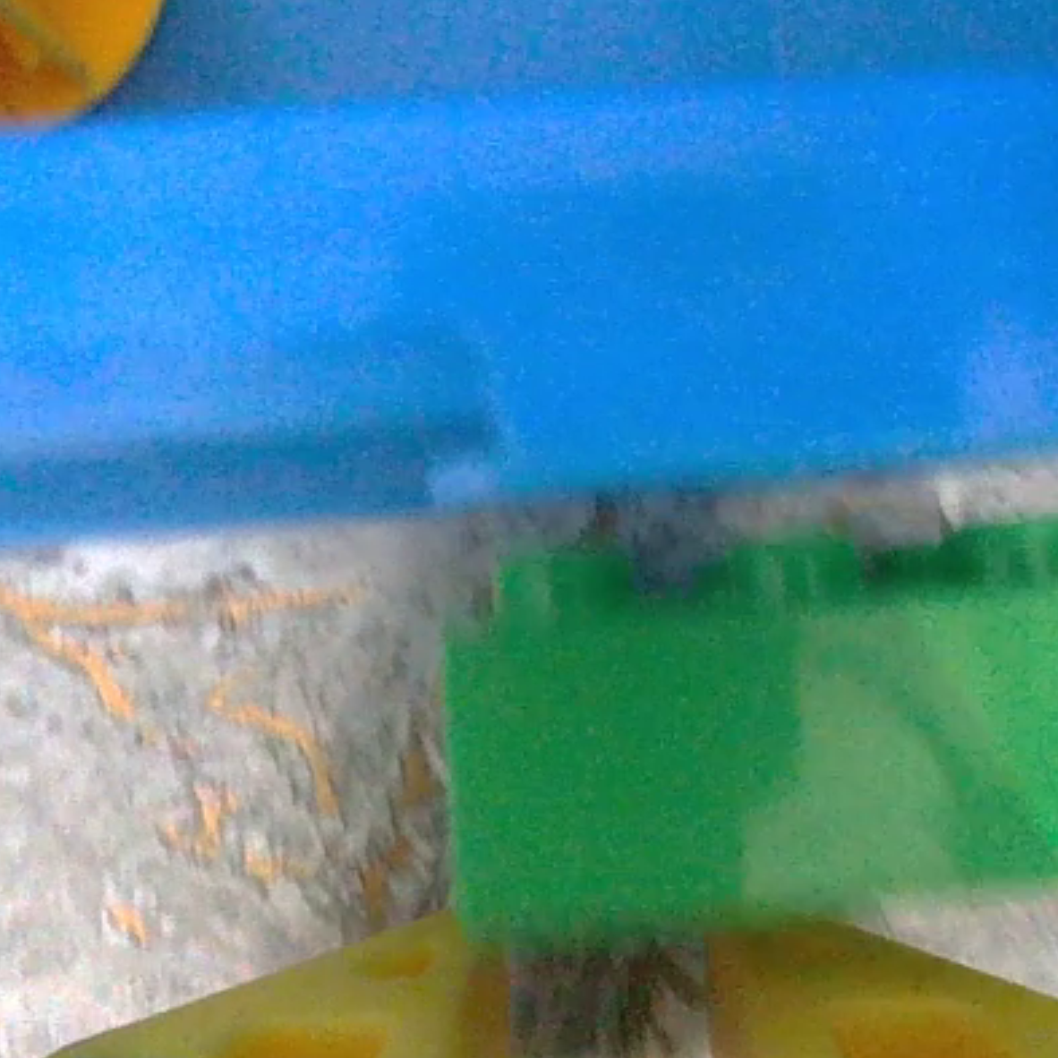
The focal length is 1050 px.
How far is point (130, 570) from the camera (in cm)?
9.5
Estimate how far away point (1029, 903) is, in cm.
9.9
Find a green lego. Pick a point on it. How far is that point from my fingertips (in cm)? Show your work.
Where the fingertips would meet: pixel (611, 954), depth ≈ 9.3 cm
Green lego: pixel (831, 729), depth ≈ 6.2 cm
Forward = object depth − fingertip depth = 6.2 − 9.3 = -3.1 cm
Right of the fingertips ≈ 1.3 cm
Down from the fingertips ≈ -2.5 cm
Straight-line distance = √(forward² + right² + down²) = √((-3.1)² + 1.3² + (-2.5)²) = 4.2 cm
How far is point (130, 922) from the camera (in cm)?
9.6
